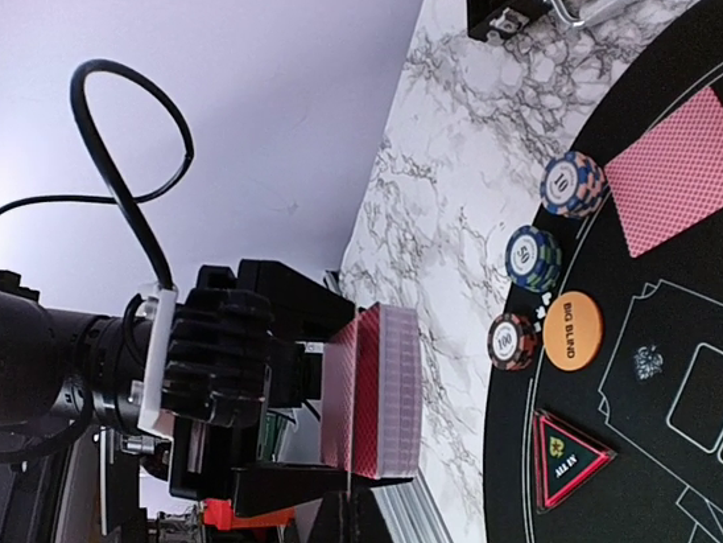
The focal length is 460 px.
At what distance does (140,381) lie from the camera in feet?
0.581

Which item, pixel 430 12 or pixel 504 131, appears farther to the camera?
pixel 430 12

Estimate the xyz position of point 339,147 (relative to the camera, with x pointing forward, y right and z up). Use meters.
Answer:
(0.668, -0.032, 0.186)

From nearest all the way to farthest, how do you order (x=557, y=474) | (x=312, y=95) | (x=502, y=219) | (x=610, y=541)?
(x=610, y=541)
(x=557, y=474)
(x=502, y=219)
(x=312, y=95)

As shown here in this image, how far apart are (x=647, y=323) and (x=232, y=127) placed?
0.573 metres

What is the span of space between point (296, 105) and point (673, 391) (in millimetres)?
578

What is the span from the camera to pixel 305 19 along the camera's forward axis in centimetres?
55.0

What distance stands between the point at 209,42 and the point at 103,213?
1.012ft

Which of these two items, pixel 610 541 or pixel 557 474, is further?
pixel 557 474

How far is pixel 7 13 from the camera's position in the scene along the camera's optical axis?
423mm

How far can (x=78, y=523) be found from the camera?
3769mm

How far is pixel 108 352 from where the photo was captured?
0.583 feet

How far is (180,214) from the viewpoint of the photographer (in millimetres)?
665

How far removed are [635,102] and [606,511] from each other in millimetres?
240

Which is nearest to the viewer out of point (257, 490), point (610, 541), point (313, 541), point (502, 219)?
point (313, 541)

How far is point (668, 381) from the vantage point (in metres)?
0.195

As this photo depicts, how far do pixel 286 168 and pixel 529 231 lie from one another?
45.8 cm

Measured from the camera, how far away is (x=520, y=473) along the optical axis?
0.930 feet

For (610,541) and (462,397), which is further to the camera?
(462,397)

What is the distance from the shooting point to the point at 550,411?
0.885 ft

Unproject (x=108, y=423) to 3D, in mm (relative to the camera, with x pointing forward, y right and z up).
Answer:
(184, -119, -71)

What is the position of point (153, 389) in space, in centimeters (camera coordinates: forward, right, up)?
(10.8, -5.4, -3.1)

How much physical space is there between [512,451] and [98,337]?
273mm
